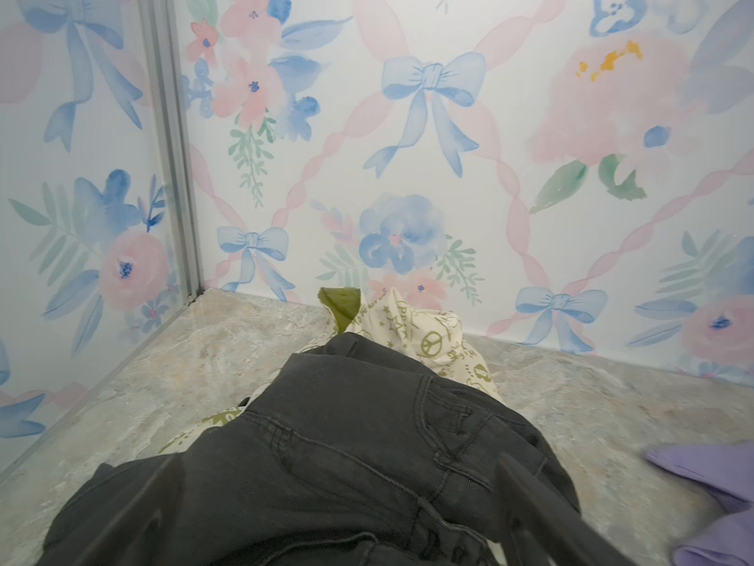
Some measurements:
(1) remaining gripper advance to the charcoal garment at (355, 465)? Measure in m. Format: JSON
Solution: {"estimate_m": 0.098}
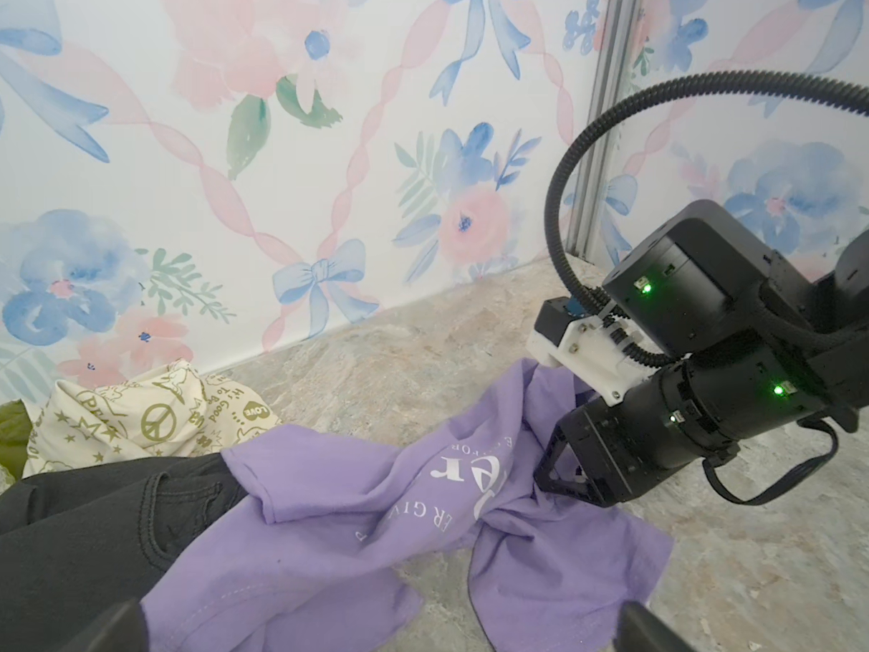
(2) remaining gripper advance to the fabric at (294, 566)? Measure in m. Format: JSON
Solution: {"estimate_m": 0.128}
